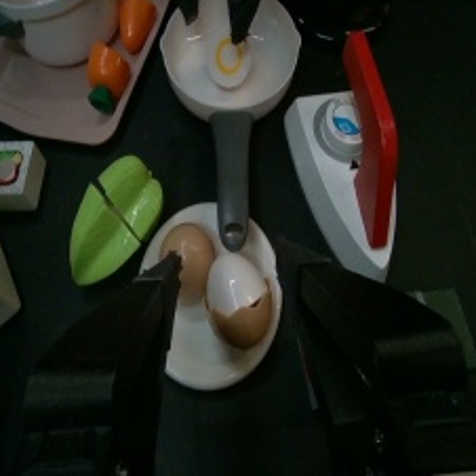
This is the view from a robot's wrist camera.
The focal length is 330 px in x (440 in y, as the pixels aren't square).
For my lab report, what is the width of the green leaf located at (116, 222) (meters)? about 0.050 meters
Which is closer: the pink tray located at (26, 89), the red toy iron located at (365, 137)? the red toy iron
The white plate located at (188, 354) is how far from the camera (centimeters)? about 21.7 centimeters
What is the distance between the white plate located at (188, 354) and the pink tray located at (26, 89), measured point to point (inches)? about 10.1 inches
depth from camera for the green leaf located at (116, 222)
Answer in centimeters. about 22.3 centimeters
